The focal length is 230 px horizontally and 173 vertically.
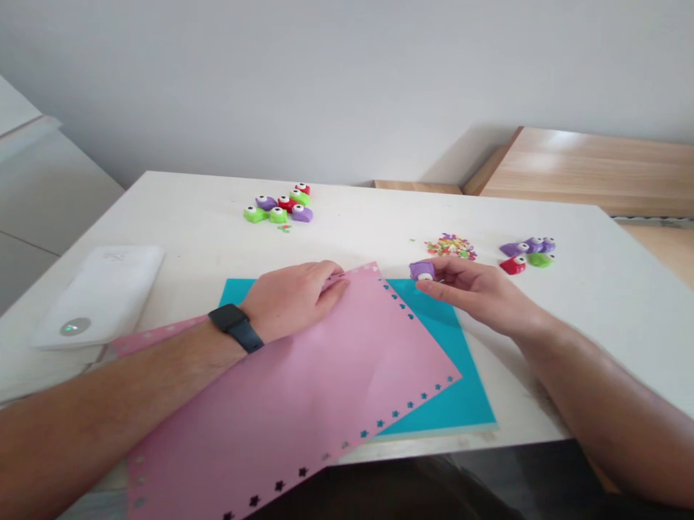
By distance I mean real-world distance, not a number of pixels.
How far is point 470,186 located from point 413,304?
2.940 feet

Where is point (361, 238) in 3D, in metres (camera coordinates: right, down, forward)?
(0.024, -0.047, 0.371)

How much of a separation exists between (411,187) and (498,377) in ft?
2.981

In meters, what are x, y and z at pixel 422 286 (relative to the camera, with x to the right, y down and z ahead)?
(0.083, 0.038, 0.242)

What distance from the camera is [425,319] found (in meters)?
0.287

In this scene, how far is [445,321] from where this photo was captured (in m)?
0.289

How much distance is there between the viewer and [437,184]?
0.965 m

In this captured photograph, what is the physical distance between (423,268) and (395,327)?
0.102 m

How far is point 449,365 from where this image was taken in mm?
256

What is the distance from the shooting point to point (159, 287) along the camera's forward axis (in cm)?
28.5

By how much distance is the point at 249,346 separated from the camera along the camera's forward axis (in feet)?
0.692

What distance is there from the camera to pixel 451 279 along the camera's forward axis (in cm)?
28.8

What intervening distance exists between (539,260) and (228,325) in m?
0.464

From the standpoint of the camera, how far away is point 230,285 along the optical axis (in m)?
0.297

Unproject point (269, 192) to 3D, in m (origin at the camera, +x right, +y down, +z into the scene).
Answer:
(-0.138, -0.160, 0.409)

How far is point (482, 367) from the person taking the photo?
0.261 m

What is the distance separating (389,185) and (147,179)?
791 millimetres

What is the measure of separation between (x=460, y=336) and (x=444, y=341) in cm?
2.5
